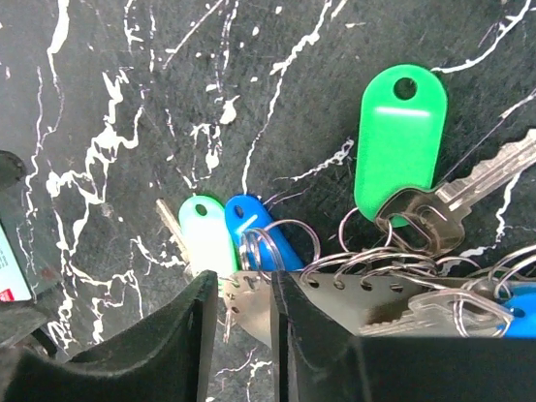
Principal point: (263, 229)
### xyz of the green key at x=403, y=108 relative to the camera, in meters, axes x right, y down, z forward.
[0.038, -0.033, 0.113]

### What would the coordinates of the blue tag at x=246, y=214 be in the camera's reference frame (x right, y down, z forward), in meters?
[-0.007, -0.006, 0.166]

